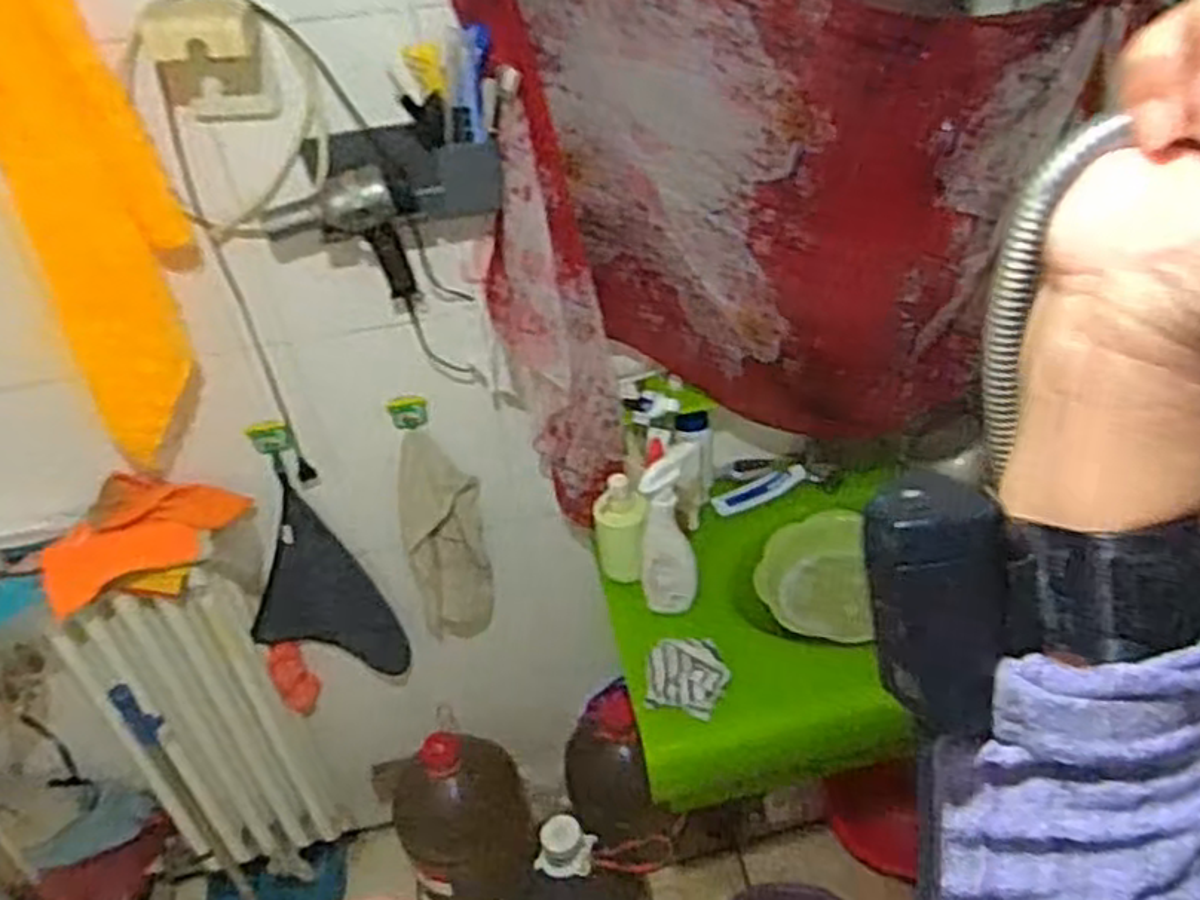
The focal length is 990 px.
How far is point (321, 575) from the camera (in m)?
1.564
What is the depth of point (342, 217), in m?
1.197
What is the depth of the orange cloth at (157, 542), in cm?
137.2
